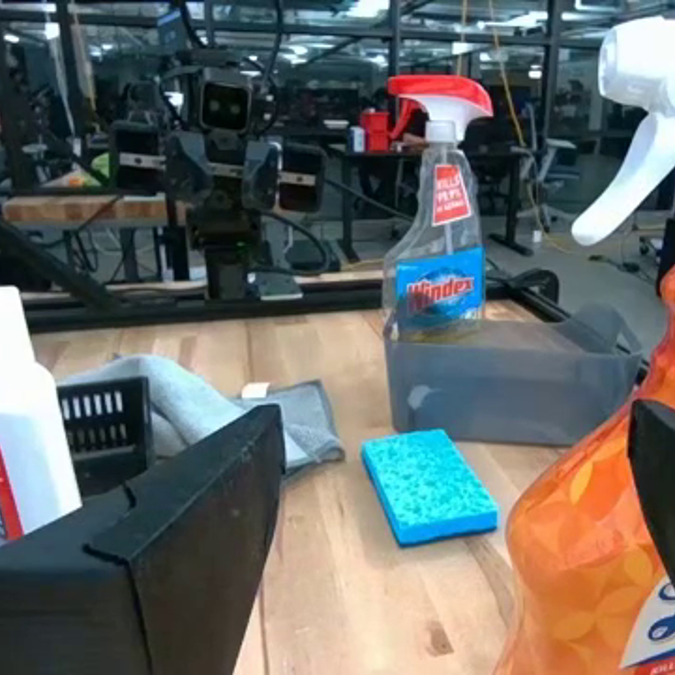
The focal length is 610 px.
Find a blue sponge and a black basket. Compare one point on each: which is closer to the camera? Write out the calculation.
Blue sponge: pixel (437, 503), depth ≈ 37.5 cm
Black basket: pixel (104, 405), depth ≈ 44.7 cm
Compare the depths: 37.5 < 44.7
Answer: blue sponge
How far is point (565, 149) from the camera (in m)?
5.514
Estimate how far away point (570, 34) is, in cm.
507.0
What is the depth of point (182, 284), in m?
0.855
